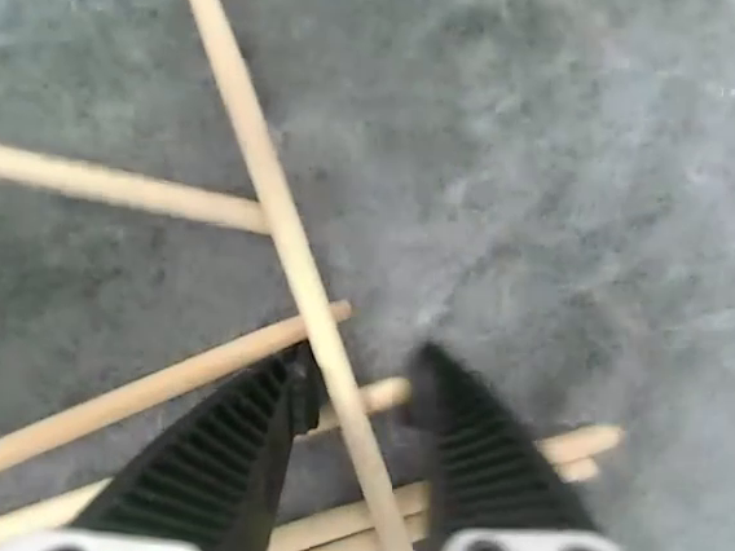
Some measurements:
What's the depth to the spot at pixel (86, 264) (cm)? 11.4 cm
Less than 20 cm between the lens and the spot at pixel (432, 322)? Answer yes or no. yes
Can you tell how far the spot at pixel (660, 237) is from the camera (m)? 0.131 m
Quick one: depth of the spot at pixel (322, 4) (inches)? 4.5 in
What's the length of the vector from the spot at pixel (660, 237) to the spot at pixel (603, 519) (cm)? 6.5 cm
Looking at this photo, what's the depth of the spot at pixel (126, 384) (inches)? 4.6 in
